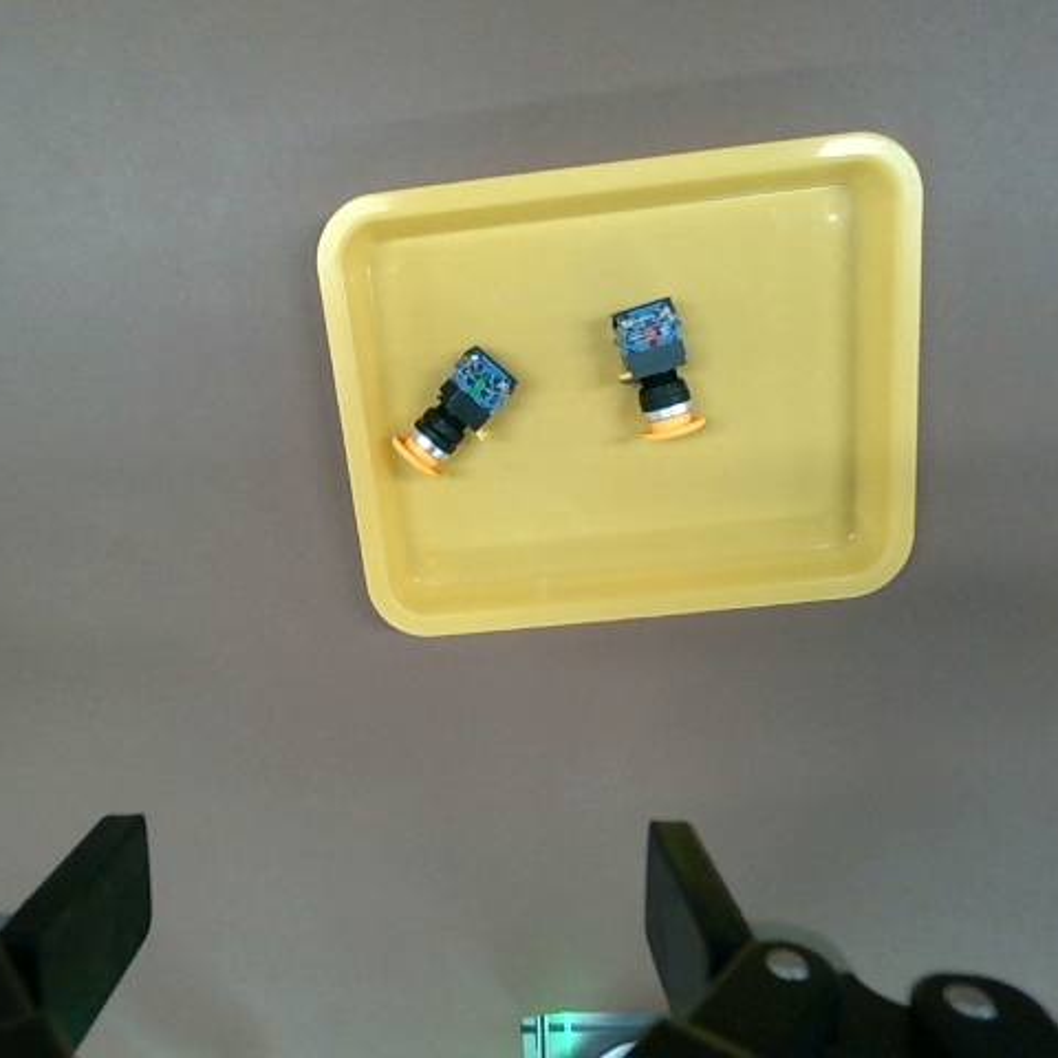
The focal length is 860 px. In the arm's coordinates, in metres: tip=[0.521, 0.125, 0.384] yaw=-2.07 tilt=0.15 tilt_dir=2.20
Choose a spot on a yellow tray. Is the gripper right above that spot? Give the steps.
Yellow tray: pixel (613, 170)
Spot straight below the gripper: (479, 474)
Error right in the image ≈ 0.074 m
Error up in the image ≈ 0.173 m
Image right, in the arm's axes = (cos(yaw), sin(yaw)) = (cos(-2.07), sin(-2.07)) = (-0.479, -0.878)
Image up, in the arm's axes = (-sin(yaw), cos(yaw)) = (0.878, -0.479)
Move = error right * image right + error up * image up = 0.074 * (-0.479, -0.878) + 0.173 * (0.878, -0.479) = (0.116, -0.148) m
New position = tip + move = (0.521, 0.125) + (0.116, -0.148) = (0.637, -0.023) m
Distance to move = sqrt(0.116^2 + (-0.148)^2) = 0.188 m
Lined up (within 0.02 m)? 0.188 >= 0.02, so no
